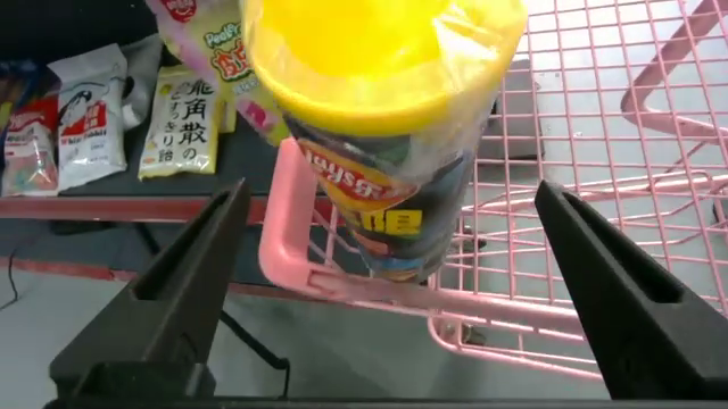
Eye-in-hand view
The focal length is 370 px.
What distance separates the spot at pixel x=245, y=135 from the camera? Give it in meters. approximately 0.509 m
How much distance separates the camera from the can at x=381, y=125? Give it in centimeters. approximately 7.9 cm
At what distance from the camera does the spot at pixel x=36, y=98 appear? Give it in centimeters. approximately 68.9 cm
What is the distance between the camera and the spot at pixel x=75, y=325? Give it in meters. approximately 1.110 m
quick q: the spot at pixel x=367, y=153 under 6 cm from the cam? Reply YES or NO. NO
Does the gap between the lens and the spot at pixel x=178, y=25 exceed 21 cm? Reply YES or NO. YES
